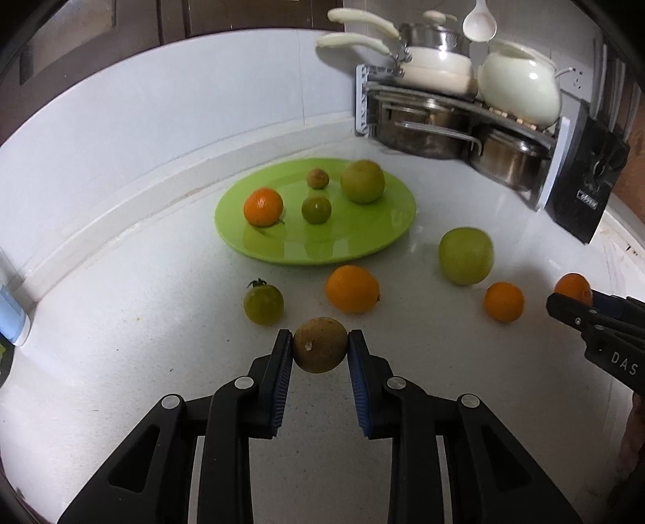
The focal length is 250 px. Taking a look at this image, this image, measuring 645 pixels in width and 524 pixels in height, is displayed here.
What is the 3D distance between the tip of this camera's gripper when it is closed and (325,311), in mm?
48

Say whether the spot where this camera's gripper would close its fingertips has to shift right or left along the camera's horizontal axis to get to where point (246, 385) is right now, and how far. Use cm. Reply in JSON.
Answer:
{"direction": "left", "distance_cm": 2.4}

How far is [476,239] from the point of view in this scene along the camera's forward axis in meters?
0.161

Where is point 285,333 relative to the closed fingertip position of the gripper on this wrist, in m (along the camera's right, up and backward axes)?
(-0.016, 0.007, 0.019)

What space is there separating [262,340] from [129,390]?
118 mm

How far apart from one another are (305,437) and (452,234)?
17.6cm

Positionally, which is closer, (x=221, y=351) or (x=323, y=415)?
(x=323, y=415)

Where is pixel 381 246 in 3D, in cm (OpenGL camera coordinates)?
(5.0, 2.2, -19.5)

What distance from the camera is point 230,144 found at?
0.336 m

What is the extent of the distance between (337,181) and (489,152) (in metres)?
0.287

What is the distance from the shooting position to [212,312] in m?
0.181

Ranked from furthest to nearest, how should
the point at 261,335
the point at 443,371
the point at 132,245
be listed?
the point at 132,245 → the point at 261,335 → the point at 443,371

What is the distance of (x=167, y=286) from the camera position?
203 millimetres

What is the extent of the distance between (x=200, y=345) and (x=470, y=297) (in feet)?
0.705

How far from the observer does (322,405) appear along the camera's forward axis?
0.131m

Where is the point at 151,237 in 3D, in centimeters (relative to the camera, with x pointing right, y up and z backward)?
(-21.6, 4.7, -26.2)

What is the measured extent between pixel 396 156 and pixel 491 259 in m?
0.309

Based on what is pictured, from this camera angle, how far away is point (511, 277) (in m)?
0.188

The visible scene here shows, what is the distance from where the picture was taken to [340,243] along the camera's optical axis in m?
0.212

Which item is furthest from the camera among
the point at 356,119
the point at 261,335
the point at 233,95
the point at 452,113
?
the point at 356,119

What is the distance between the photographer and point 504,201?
292 millimetres

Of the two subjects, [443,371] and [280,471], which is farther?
[443,371]

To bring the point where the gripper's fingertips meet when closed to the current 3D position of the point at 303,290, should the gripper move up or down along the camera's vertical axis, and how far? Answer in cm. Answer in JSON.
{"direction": "up", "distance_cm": 2.2}

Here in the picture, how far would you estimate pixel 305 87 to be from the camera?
35.5cm

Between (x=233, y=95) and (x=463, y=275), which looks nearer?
(x=463, y=275)

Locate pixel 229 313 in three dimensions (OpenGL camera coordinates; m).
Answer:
(-0.070, -0.031, -0.179)

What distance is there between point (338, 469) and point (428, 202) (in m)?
0.293
